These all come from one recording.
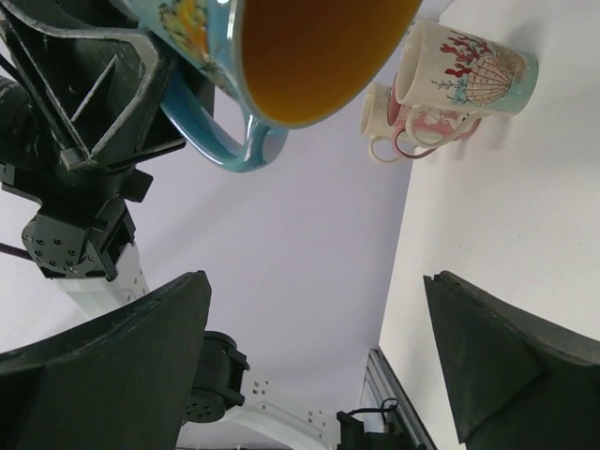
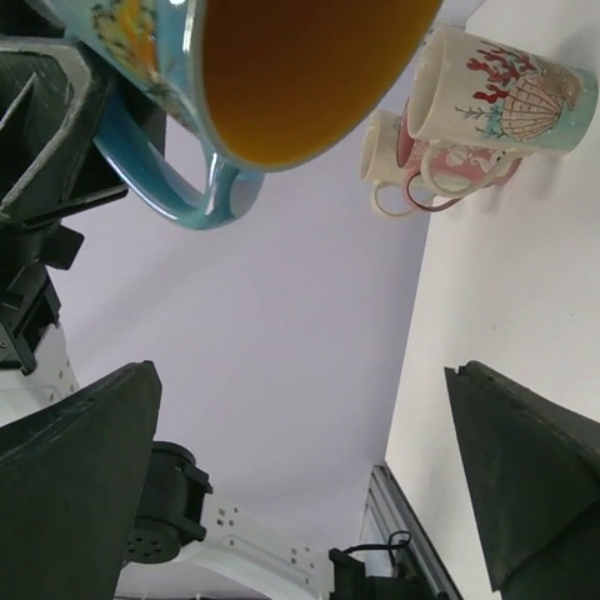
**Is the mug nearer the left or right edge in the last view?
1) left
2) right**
2

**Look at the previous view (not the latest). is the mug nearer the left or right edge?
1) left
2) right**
2

